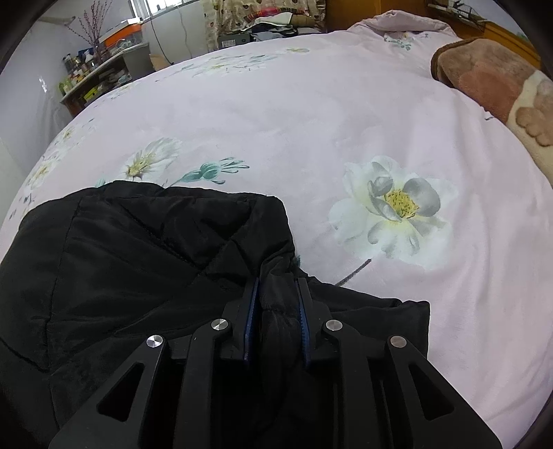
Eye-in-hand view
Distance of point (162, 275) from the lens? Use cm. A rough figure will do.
12 centimetres

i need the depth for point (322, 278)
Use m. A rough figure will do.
0.12 metres

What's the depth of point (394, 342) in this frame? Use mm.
63 millimetres

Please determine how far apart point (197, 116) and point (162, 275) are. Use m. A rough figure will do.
0.24 metres

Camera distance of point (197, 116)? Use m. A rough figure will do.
0.26 metres

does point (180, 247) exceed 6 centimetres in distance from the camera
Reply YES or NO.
YES

